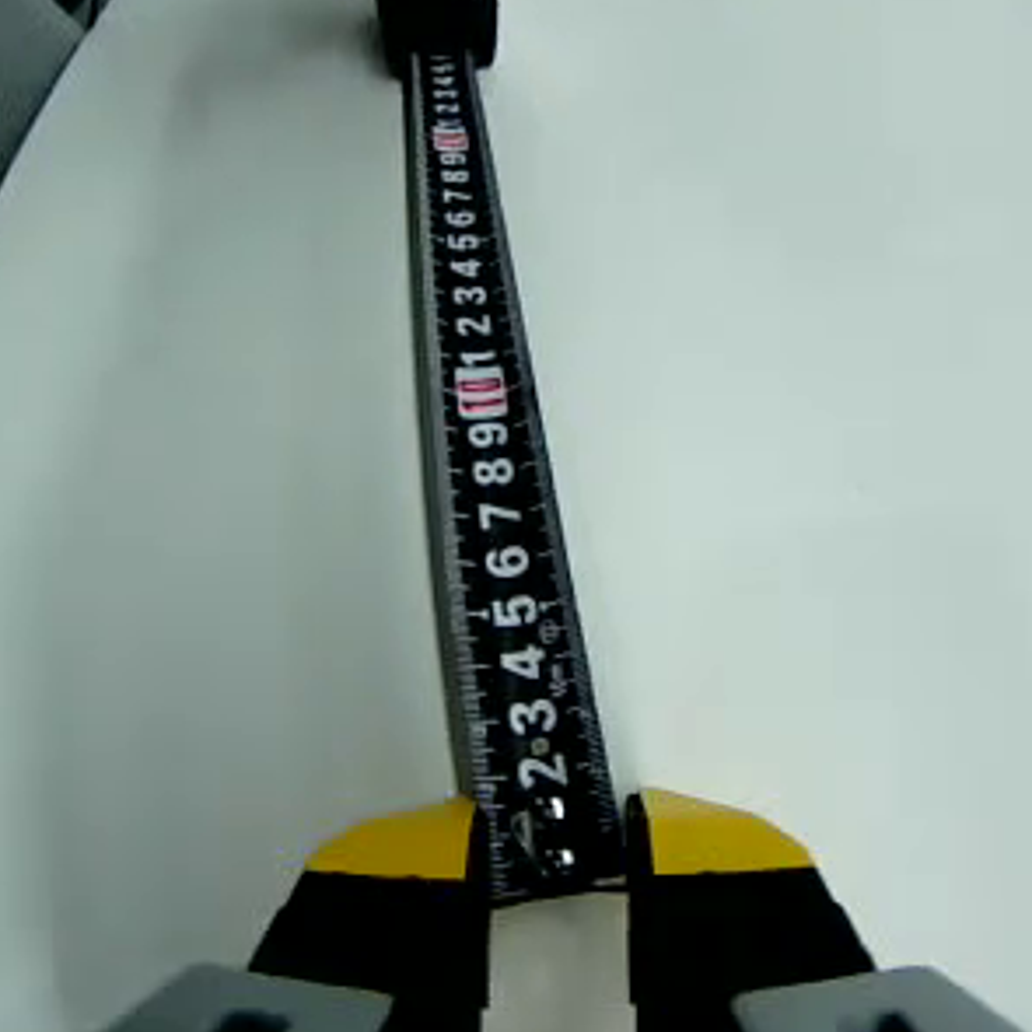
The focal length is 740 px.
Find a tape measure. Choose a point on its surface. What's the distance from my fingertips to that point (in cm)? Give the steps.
Where the fingertips would meet: pixel (591, 789), depth ≈ 12.5 cm
Tape measure: pixel (522, 697), depth ≈ 12.5 cm
Ahead = object depth − fingertip depth = 12.5 − 12.5 = 0.0 cm
Right of the fingertips ≈ -1.2 cm
Down from the fingertips ≈ -1.8 cm
Distance = √(ahead² + right² + down²) = √(0.0² + (-1.2)² + (-1.8)²) = 2.2 cm
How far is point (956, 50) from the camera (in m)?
0.285
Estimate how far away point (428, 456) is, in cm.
16.3
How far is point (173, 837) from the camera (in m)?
0.120
